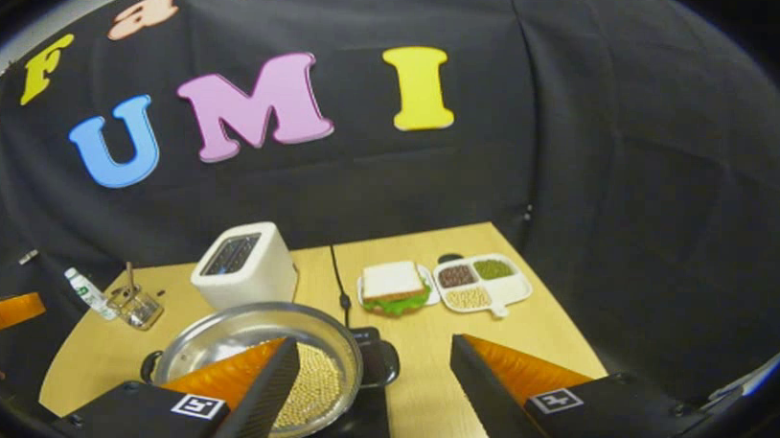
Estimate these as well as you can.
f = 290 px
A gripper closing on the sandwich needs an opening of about 103 mm.
